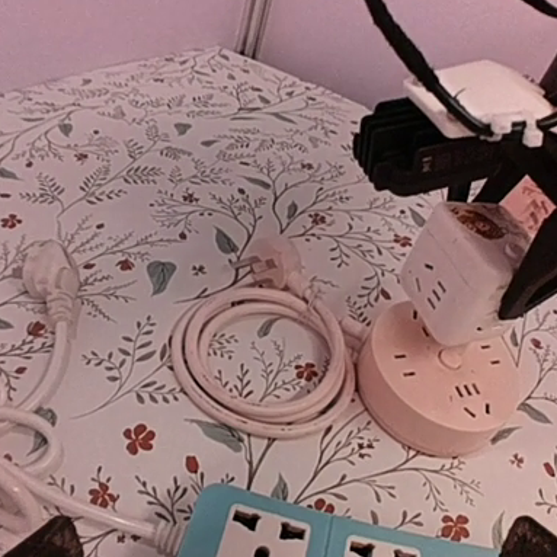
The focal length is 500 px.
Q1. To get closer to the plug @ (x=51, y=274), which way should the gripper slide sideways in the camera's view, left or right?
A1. left

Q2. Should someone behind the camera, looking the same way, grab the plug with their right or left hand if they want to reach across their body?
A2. right

